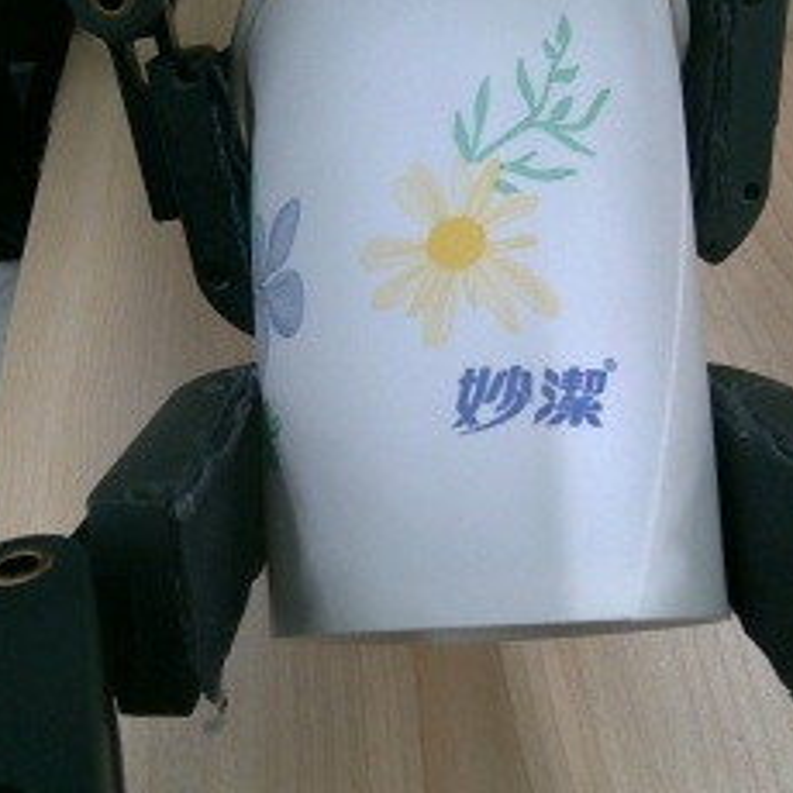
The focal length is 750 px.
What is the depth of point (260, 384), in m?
0.085
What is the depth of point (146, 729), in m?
0.171
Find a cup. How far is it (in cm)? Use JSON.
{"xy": [480, 312], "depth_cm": 7.0}
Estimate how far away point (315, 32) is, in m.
0.076
